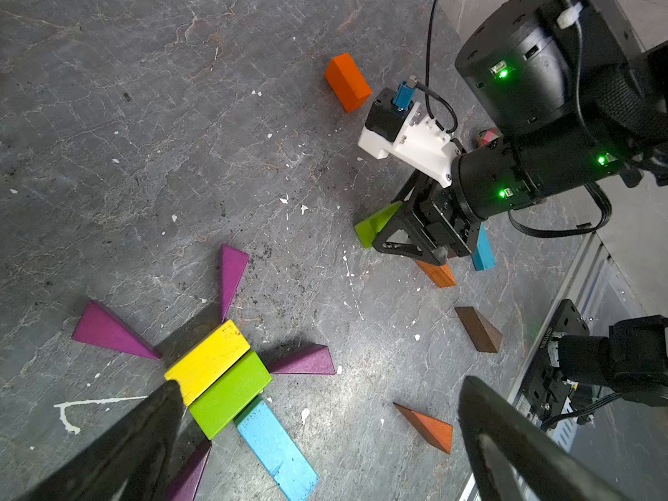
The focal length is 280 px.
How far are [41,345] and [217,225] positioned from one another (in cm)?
15.2

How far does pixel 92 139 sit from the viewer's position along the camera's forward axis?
23.4 cm

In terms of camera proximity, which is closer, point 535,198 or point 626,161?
point 626,161

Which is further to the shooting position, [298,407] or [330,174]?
[330,174]

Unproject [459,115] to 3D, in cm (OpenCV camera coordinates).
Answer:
(21.6, -22.1, 49.2)

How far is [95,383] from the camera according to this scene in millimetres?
206

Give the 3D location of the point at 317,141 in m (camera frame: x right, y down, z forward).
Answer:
(-0.022, -0.128, 0.344)

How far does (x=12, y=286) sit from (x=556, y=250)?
73.1cm

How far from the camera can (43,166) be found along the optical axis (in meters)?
0.21

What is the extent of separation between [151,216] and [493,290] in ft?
1.49

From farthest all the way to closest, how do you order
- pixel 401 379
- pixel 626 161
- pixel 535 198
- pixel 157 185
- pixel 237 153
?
1. pixel 401 379
2. pixel 237 153
3. pixel 157 185
4. pixel 535 198
5. pixel 626 161

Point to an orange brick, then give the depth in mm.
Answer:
[346, 82], 350 mm

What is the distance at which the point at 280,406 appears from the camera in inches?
10.38

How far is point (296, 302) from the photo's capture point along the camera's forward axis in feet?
0.95

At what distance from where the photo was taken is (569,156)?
7.57 inches

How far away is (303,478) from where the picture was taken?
0.25m

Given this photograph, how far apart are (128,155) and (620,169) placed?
1.248 feet

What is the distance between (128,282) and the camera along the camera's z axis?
227 mm

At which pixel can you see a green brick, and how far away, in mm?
(229, 392), 221 mm
